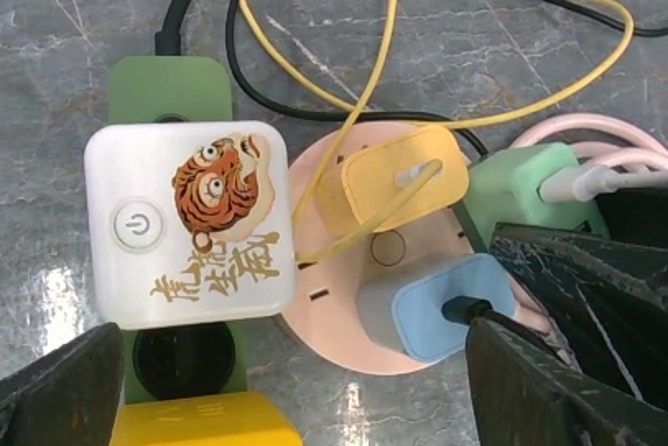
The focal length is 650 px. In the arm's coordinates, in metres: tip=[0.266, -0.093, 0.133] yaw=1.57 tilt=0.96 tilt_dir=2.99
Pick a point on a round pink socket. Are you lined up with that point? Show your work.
Round pink socket: at (323, 315)
Where the gripper would land, going straight down: (245, 325)
Gap right in the picture ≈ 0.030 m
Gap up in the picture ≈ 0.003 m
Picture right, in the arm's axes = (cos(yaw), sin(yaw)) = (cos(1.57), sin(1.57)) = (0.001, 1.000)
Picture up, in the arm's axes = (-sin(yaw), cos(yaw)) = (-1.000, 0.001)
Move = gap right × picture right + gap up × picture up = 0.030 × (0.001, 1.000) + 0.003 × (-1.000, 0.001) = (-0.003, 0.030) m
Target = tip + move = (0.266, -0.093) + (-0.003, 0.030) = (0.263, -0.063) m
Distance to move = √((-0.003)² + 0.030²) = 0.030 m
Lined up (within 0.02 m)? 0.030 ≥ 0.02, so no
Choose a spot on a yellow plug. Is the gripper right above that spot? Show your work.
Yellow plug: at (361, 186)
Where the gripper would land, going straight down: (245, 325)
Gap right in the picture ≈ 0.032 m
Gap up in the picture ≈ 0.045 m
Picture right, in the arm's axes = (cos(yaw), sin(yaw)) = (cos(1.57), sin(1.57)) = (0.001, 1.000)
Picture up, in the arm's axes = (-sin(yaw), cos(yaw)) = (-1.000, 0.001)
Move = gap right × picture right + gap up × picture up = 0.032 × (0.001, 1.000) + 0.045 × (-1.000, 0.001) = (-0.045, 0.032) m
Target = tip + move = (0.266, -0.093) + (-0.045, 0.032) = (0.221, -0.061) m
Distance to move = √((-0.045)² + 0.032²) = 0.055 m
Lined up (within 0.02 m)? 0.055 ≥ 0.02, so no
